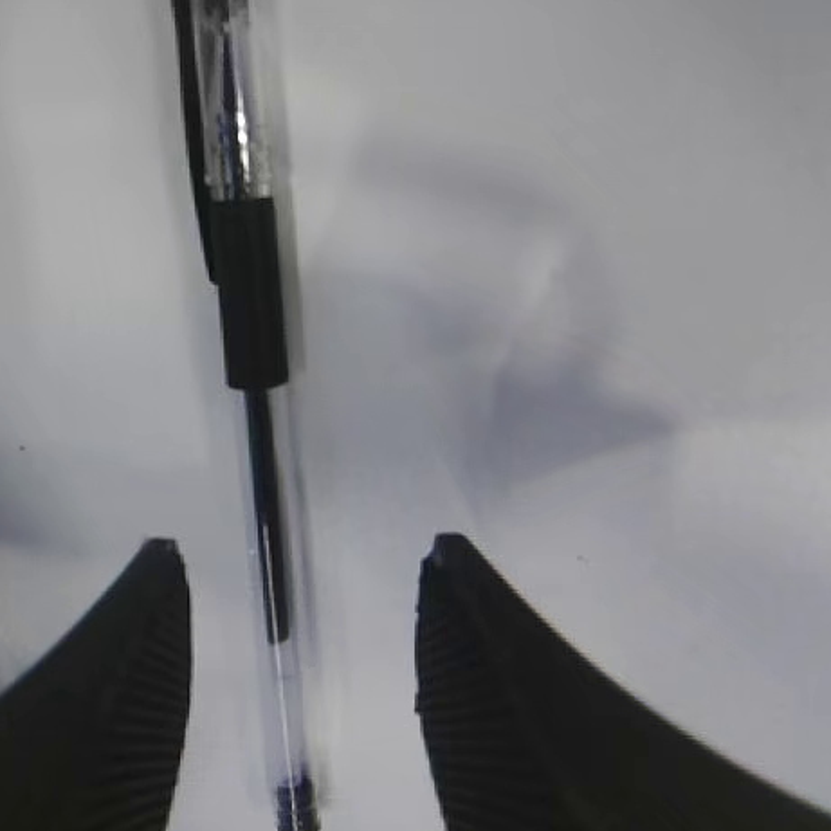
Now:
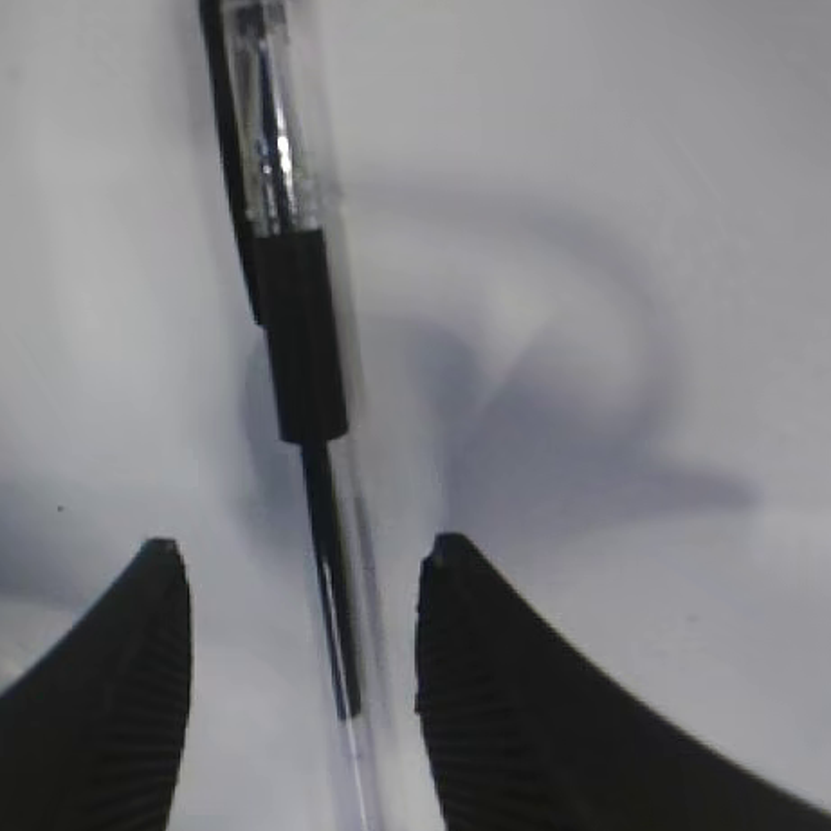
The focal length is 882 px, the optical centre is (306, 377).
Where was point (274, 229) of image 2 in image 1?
[229, 195]
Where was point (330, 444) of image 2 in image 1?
[271, 391]
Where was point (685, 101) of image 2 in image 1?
[588, 97]
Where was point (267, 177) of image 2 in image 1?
[225, 147]
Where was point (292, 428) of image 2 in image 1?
[238, 375]
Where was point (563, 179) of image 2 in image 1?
[483, 160]
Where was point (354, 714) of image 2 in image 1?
[281, 639]
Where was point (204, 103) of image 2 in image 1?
[171, 77]
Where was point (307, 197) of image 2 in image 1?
[260, 166]
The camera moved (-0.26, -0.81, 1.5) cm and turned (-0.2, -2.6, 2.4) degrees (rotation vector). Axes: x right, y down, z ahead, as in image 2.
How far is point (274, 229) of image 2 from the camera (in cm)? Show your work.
Same point in image 1: (229, 195)
Lens distortion: small
Without the rotation = (229, 195) rotated by (0.2, 2.6, -2.4) degrees = (262, 195)
Parallax in y = 195 - 229 = -34 px
Pixels from centre = 195 - 377 = -182 px
Depth = (focal length * move down - pixels from centre * move ahead) / parallax = (882 * (-0.81) - (-182) * 1.5) / (-34) = (-714.42 - (-273)) / (-34) = -441.42 / (-34) = 13.0 cm
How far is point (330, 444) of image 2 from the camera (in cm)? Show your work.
Same point in image 1: (271, 391)
Lens distortion: small
Without the rotation = (271, 391) rotated by (0.2, 2.6, -2.4) degrees = (312, 389)
Parallax in y = 389 - 444 = -55 px
Pixels from centre = 389 - 377 = 12 px
Depth = (focal length * move down - pixels from centre * move ahead) / parallax = (882 * (-0.81) - 12 * 1.5) / (-55) = (-714.42 - 18) / (-55) = -732.42 / (-55) = 13.3 cm
